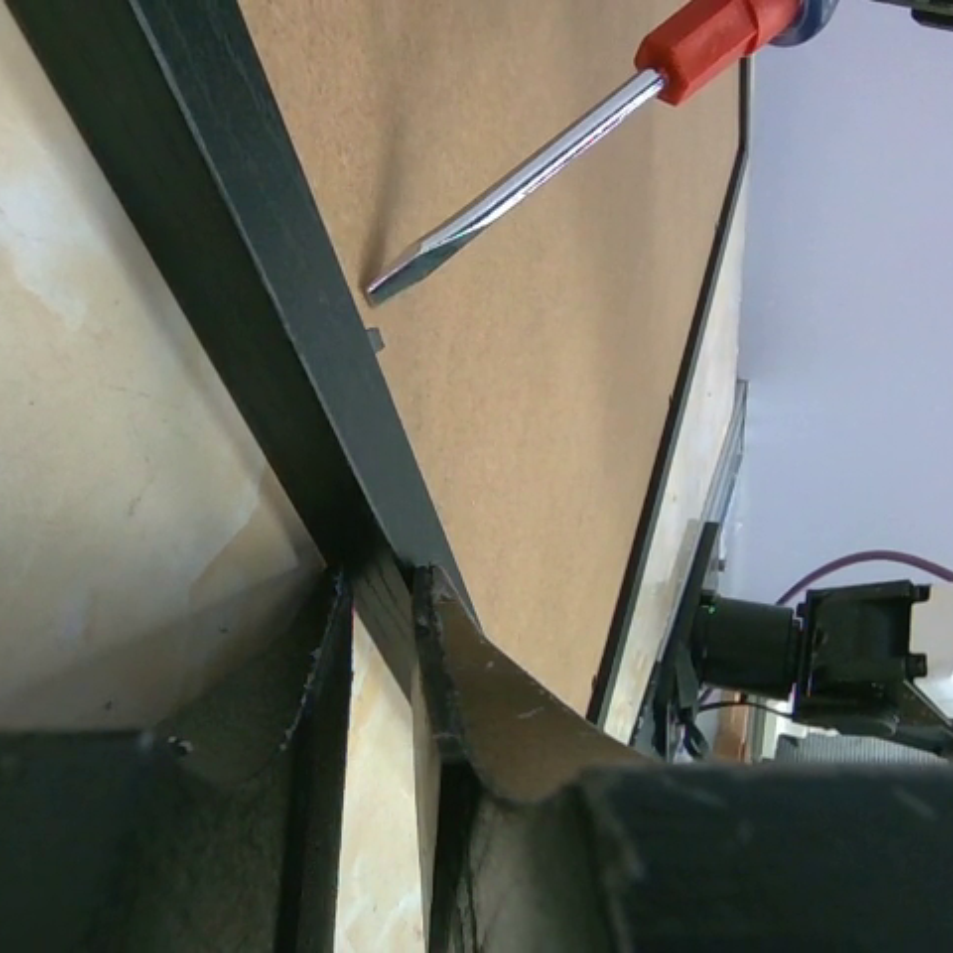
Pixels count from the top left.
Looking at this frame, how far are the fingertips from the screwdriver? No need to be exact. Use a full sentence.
The screwdriver sits 101 mm from the gripper's fingertips.
